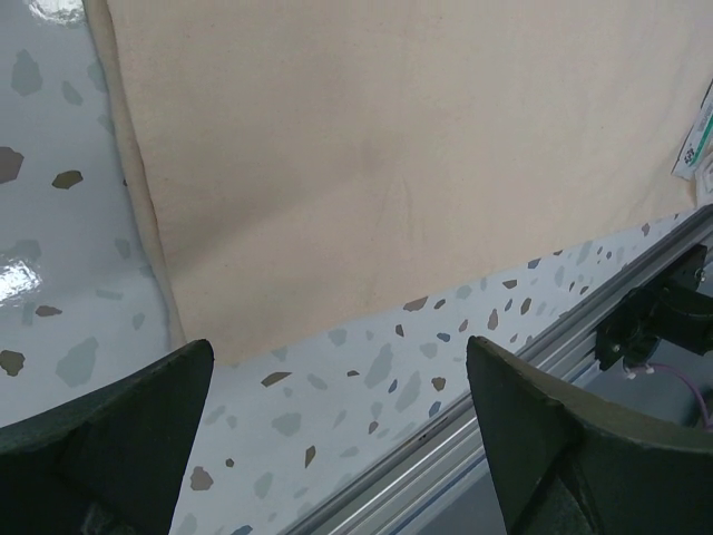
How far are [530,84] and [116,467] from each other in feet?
0.944

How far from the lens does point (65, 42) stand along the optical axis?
0.150m

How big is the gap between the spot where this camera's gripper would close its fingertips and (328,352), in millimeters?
123

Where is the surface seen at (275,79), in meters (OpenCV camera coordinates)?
(-0.038, -0.083, 0.186)

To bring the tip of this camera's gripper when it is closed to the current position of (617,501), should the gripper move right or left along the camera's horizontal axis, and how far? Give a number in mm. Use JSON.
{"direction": "right", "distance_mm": 46}

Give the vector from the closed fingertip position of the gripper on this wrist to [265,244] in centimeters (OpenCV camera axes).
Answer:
(-4.0, -3.7, 6.4)

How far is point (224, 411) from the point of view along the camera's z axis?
0.243 m

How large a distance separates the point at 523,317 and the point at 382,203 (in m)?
0.199

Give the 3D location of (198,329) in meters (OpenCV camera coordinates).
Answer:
(-0.079, 0.028, 0.207)

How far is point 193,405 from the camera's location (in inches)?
5.07

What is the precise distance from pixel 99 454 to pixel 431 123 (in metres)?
0.216

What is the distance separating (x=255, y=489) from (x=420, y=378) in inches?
5.40

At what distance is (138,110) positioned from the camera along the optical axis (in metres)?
0.163

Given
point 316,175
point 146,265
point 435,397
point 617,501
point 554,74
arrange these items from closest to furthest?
point 617,501
point 146,265
point 316,175
point 554,74
point 435,397

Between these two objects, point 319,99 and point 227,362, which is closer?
point 319,99

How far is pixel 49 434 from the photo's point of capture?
7.3 cm

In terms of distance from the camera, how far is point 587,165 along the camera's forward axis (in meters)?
0.335

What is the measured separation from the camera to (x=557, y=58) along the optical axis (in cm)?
27.6

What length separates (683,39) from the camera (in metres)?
0.342

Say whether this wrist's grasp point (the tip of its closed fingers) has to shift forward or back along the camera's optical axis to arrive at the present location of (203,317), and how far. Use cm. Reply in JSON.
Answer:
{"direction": "forward", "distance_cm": 5.8}

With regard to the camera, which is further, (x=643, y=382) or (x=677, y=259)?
(x=643, y=382)

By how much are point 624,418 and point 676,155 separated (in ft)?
1.418

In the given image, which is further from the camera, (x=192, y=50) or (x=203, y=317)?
(x=203, y=317)

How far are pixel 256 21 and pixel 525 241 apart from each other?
0.784ft

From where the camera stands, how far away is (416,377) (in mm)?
324

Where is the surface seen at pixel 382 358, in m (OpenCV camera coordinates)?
(0.013, 0.059, 0.297)

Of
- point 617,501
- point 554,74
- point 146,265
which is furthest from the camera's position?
point 554,74
